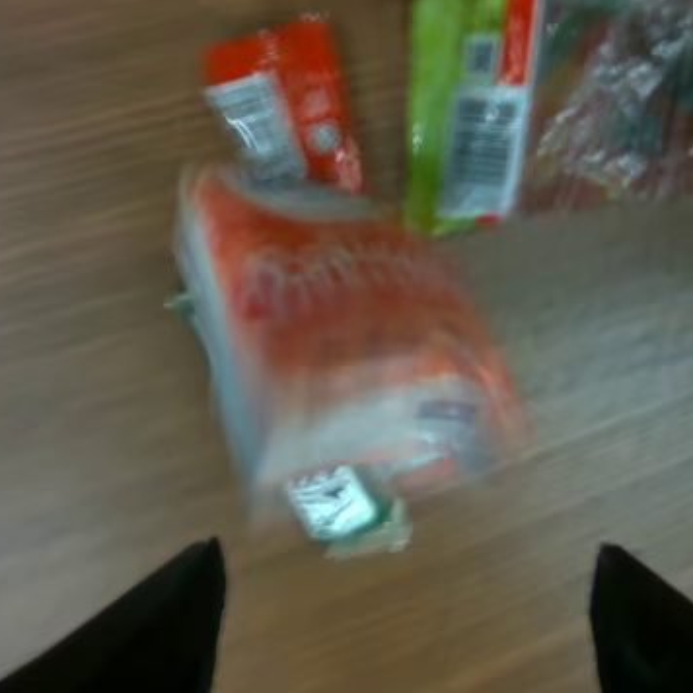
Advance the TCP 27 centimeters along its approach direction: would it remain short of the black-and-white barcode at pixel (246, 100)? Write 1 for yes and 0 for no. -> 0
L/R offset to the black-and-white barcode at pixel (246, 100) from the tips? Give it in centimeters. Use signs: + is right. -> -5
